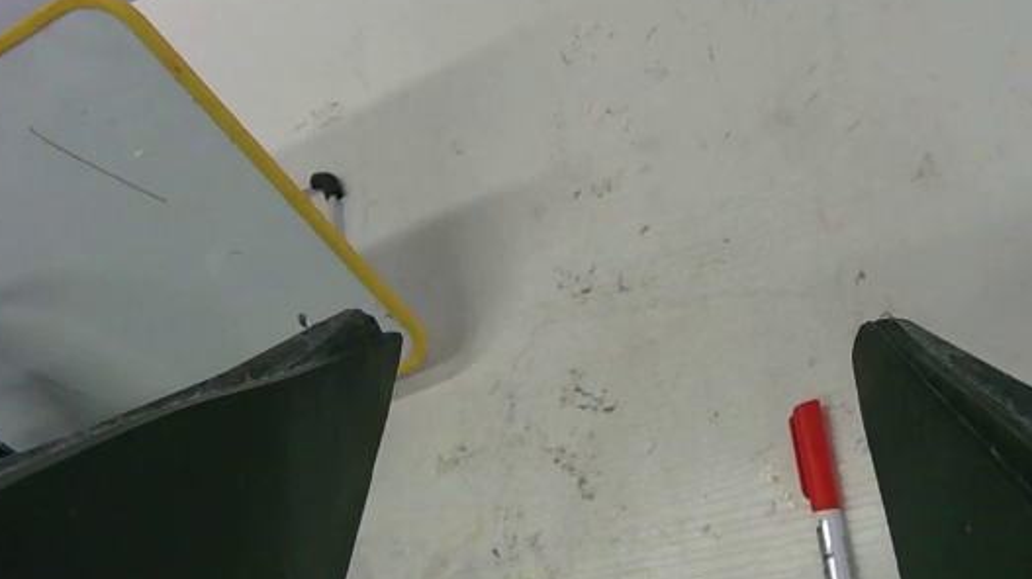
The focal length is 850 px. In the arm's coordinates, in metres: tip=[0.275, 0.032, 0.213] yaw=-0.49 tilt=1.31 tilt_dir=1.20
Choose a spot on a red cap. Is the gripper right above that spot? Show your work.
Red cap: at (813, 456)
Going straight down, the gripper lands at: (860, 472)
Offset right in the picture ≈ -0.015 m
Offset up in the picture ≈ 0.005 m
Picture right, in the arm's axes = (cos(yaw), sin(yaw)) = (cos(-0.49), sin(-0.49)) = (0.882, -0.471)
Picture up, in the arm's axes = (-sin(yaw), cos(yaw)) = (0.471, 0.882)
Move = offset right × picture right + offset up × picture up = -0.015 × (0.882, -0.471) + 0.005 × (0.471, 0.882) = (-0.011, 0.011) m
Target = tip + move = (0.275, 0.032) + (-0.011, 0.011) = (0.264, 0.043) m
Distance to move = √((-0.011)² + 0.011²) = 0.016 m
Lined up (within 0.02 m)? 0.016 < 0.02, so yes
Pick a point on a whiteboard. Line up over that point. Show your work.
Whiteboard: at (65, 223)
Going straight down, the gripper lands at: (860, 472)
Offset right in the picture ≈ -0.282 m
Offset up in the picture ≈ 0.095 m
Picture right, in the arm's axes = (cos(yaw), sin(yaw)) = (cos(-0.49), sin(-0.49)) = (0.882, -0.471)
Picture up, in the arm's axes = (-sin(yaw), cos(yaw)) = (0.471, 0.882)
Move = offset right × picture right + offset up × picture up = -0.282 × (0.882, -0.471) + 0.095 × (0.471, 0.882) = (-0.204, 0.217) m
Target = tip + move = (0.275, 0.032) + (-0.204, 0.217) = (0.071, 0.249) m
Distance to move = √((-0.204)² + 0.217²) = 0.298 m
Lined up before moving (within 0.02 m)? 0.298 ≥ 0.02, so no
